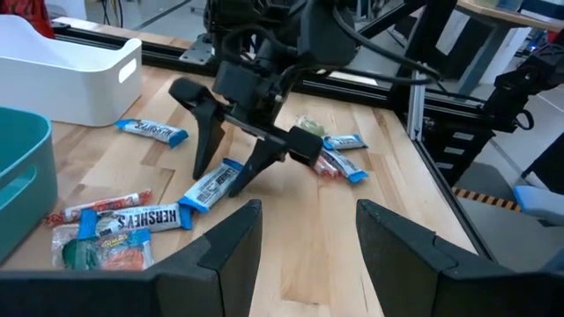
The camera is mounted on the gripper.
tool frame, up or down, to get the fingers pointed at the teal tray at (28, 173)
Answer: To aim directly at the teal tray at (28, 173), the end effector must shift, in its own frame, down.
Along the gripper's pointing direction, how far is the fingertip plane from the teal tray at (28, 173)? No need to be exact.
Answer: Measured along the approach axis, the fingertips are short of the teal tray by 11 cm.
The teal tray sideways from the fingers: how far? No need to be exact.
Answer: Measured left/right from the fingertips, the teal tray sits 21 cm left.
